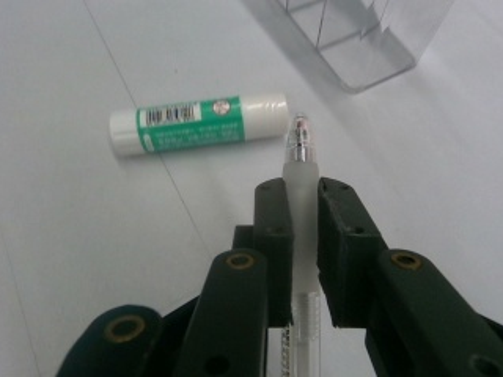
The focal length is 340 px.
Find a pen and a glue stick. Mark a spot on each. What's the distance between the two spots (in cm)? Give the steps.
Pen: pixel (301, 340), depth: about 9.4 cm
Glue stick: pixel (241, 118), depth: about 18.6 cm
Offset across the image: about 8.4 cm
Depth offset = 18.6 - 9.4 = 9.2 cm
Straight-line distance = sqrt(offset across the image^2 + depth offset^2) = sqrt(8.4^2 + 9.2^2) = 12.5 cm
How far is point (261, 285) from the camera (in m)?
0.06
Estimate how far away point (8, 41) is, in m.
0.23
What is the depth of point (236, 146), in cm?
20.5
